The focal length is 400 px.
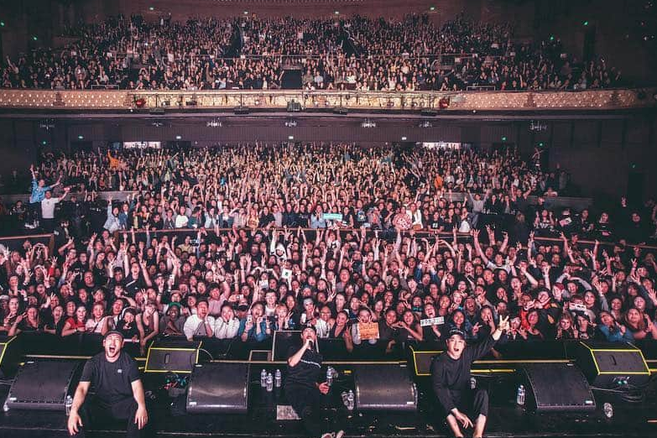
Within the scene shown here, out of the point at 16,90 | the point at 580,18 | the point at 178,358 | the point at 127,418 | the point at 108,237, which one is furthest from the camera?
the point at 580,18

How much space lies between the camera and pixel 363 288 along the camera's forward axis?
657 cm

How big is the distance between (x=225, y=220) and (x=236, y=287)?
10.7 feet

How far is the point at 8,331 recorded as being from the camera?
541 cm

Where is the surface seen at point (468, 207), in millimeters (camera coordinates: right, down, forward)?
(4262, -394, 12787)

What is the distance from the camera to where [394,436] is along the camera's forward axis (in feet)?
14.8

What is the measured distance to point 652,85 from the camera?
507 inches

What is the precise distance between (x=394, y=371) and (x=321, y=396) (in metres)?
0.94

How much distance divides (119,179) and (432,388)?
12.8m

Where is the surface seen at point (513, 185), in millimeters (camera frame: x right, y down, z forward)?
(6166, -1169, 14036)

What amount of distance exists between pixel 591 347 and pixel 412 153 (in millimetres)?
13690

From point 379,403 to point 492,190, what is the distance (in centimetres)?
1018

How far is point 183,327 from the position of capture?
6038 millimetres

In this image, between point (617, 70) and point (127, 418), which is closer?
point (127, 418)

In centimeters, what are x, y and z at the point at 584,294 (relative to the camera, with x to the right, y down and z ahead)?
(415, 120, 707)

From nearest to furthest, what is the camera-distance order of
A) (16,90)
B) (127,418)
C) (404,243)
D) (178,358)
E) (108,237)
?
(127,418) < (178,358) < (108,237) < (404,243) < (16,90)

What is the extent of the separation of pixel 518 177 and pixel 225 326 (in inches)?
486

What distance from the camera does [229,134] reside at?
19.4 metres

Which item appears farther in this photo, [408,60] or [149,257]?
[408,60]

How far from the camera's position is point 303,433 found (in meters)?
4.46

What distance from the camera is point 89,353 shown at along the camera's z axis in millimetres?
5111

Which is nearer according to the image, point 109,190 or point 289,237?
point 289,237

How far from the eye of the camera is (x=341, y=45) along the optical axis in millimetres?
18248
